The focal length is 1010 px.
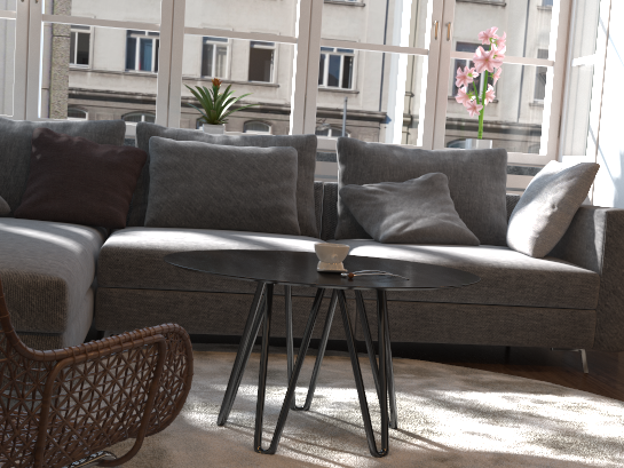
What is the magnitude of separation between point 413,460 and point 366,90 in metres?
56.1

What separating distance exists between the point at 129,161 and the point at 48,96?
188ft

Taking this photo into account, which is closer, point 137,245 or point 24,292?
point 24,292

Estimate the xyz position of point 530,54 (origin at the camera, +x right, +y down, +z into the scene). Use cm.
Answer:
(1153, -946, 5352)

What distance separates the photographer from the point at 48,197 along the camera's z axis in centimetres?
421

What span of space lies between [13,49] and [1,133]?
191 ft

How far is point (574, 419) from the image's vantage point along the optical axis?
10.2 ft

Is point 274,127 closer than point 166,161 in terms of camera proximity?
No

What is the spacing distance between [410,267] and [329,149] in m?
2.46

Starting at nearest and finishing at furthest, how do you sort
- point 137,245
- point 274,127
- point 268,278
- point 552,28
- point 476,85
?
1. point 268,278
2. point 137,245
3. point 552,28
4. point 476,85
5. point 274,127

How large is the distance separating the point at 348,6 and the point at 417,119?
8115 millimetres

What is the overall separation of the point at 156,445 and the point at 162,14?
3.04m

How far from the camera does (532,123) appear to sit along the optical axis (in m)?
53.5

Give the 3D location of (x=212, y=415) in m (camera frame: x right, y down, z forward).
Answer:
(-0.28, 0.52, 2.87)

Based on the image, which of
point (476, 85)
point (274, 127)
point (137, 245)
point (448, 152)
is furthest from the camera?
point (274, 127)

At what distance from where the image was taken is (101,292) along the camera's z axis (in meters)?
3.65

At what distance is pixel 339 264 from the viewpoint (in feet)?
8.47

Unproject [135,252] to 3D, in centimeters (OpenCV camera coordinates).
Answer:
(-63, 7, 366)

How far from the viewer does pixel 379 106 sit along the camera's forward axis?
5774cm

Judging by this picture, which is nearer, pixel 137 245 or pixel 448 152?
pixel 137 245

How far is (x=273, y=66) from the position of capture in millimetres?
58835

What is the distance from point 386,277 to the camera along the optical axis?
2.54 meters

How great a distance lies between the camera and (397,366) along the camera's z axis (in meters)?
3.80
